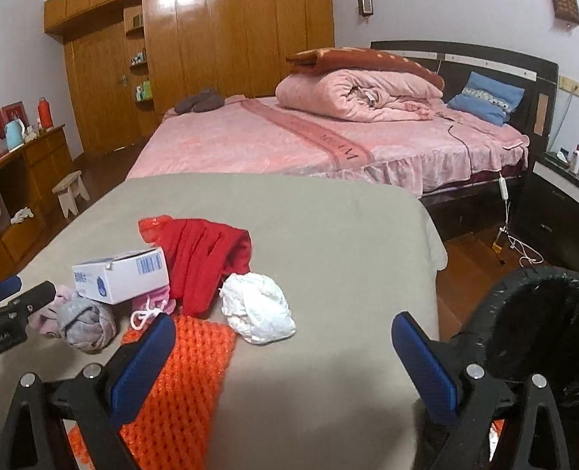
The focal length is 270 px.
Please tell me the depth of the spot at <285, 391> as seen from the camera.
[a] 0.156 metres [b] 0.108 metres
[a]
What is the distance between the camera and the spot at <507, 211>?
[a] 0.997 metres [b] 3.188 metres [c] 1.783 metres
[a]
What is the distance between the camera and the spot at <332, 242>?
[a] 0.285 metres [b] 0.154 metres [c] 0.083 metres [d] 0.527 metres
[a]
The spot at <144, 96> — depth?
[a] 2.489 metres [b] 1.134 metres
[a]
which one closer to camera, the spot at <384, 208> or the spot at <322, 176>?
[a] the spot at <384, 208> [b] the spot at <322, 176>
[a]
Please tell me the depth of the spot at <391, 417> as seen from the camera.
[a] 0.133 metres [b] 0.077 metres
[a]
